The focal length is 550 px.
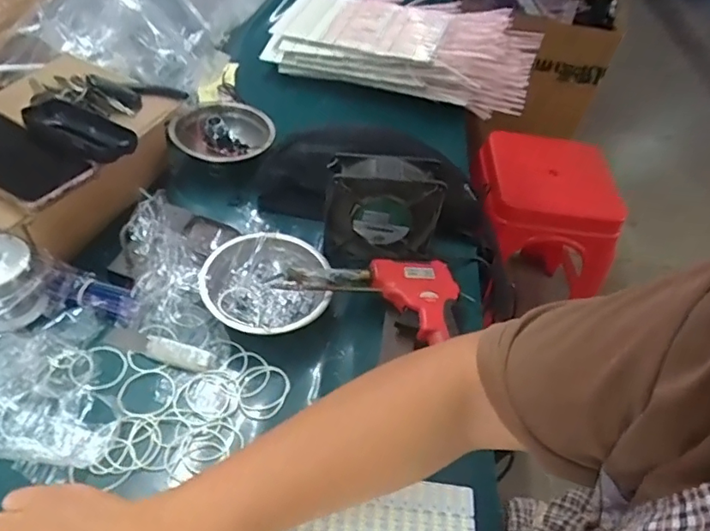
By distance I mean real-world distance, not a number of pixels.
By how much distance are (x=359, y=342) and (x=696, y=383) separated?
0.348 meters

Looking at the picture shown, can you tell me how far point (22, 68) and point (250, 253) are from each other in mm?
367

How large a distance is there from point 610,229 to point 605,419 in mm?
972

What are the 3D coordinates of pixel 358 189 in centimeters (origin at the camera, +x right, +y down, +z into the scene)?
(0.3, -7.6, 54.5)

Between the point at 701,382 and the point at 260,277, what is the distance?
43.5 cm

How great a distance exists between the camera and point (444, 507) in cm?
41.8

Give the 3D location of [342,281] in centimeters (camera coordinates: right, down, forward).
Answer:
(-1.2, 1.6, 54.4)

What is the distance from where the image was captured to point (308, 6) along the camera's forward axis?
0.914m

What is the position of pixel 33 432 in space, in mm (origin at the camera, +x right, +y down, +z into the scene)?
(-261, 136, 446)

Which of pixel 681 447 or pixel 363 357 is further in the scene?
pixel 363 357

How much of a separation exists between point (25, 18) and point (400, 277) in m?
0.540

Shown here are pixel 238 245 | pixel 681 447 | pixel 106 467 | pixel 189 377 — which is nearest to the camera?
pixel 681 447

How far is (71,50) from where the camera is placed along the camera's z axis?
66.7 centimetres

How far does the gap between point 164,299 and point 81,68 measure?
297 millimetres

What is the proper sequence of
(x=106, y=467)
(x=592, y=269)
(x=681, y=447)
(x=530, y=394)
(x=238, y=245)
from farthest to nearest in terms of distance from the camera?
(x=592, y=269)
(x=238, y=245)
(x=106, y=467)
(x=530, y=394)
(x=681, y=447)

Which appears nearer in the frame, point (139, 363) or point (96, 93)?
point (139, 363)

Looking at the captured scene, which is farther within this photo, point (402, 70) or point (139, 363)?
point (402, 70)

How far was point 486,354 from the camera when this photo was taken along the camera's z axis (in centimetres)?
34.0

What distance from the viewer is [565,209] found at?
54.92 inches

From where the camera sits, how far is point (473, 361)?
34.7 cm

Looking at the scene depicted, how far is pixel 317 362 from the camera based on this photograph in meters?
0.529

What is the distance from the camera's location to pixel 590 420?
0.286 metres

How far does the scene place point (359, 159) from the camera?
55.6 centimetres
